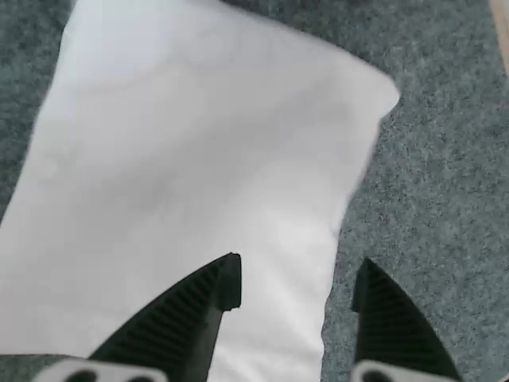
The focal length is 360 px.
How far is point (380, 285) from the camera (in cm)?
10.4
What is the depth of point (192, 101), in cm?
16.8
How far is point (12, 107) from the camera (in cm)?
15.0
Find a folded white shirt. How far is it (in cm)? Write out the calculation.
Location: (184, 176)
Edges: (28, 154), (337, 241)
Size in pixels = √((337 - 28)² + (241 - 154)²) = 321 px
True size ≈ 15.7 cm
Distance from the camera = focal length · true size / size in pixels = 360 · 15.7 / 321 = 17.6 cm
